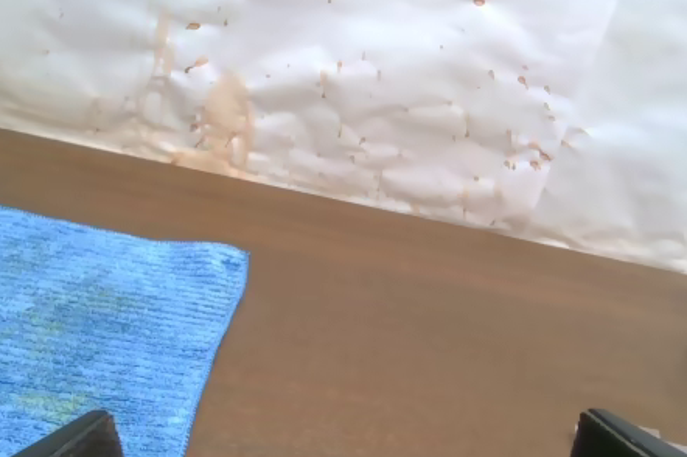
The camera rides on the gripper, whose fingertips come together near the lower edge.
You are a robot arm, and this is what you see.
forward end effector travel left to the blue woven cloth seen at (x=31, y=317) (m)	0.196
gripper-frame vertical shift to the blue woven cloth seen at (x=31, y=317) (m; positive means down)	0.112
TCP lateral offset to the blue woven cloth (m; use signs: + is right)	-0.215
